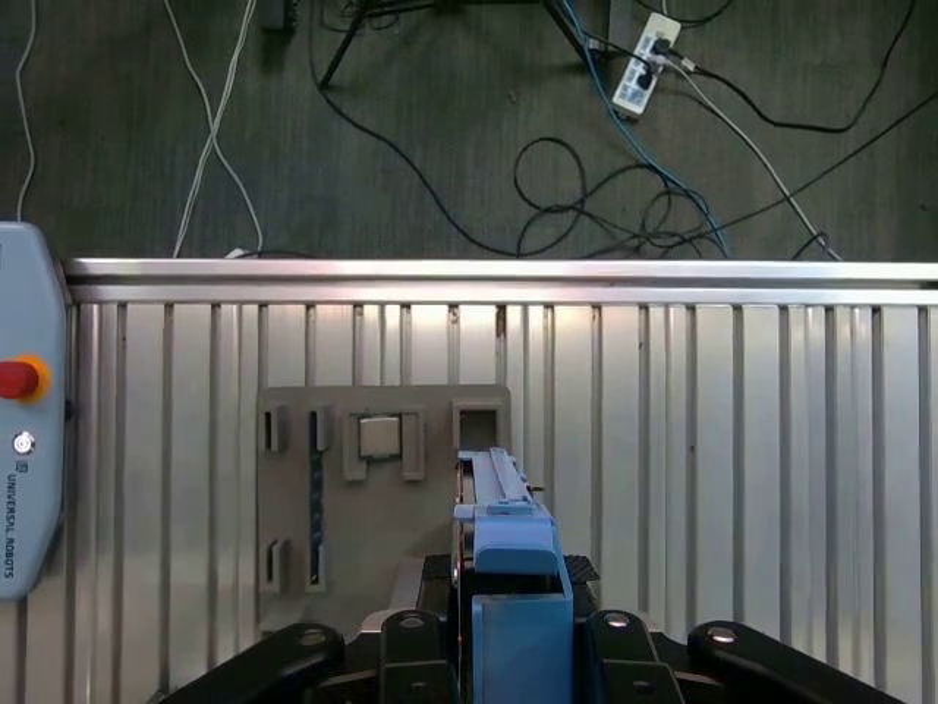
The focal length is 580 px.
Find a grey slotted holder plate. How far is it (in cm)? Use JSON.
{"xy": [384, 525], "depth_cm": 47.4}
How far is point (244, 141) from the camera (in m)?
1.346
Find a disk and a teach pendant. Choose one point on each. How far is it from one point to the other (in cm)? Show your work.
Disk: at (506, 565), depth ~ 12.6 cm
Teach pendant: at (22, 426), depth ~ 44.9 cm
Offset across the image ~ 35.4 cm
Depth offset = 44.9 - 12.6 = 32.3 cm
Straight-line distance = sqrt(offset across the image**2 + depth offset**2) = sqrt(35.4**2 + 32.3**2) = 47.9 cm
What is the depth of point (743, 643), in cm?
10.6
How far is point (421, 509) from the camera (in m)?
0.475
